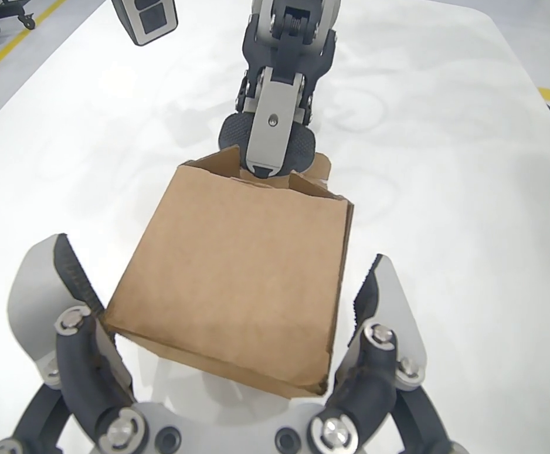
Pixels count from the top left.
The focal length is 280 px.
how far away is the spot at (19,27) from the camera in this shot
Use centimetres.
171.4 centimetres
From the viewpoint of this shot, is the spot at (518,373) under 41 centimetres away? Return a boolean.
true
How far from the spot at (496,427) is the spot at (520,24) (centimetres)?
252.5 centimetres
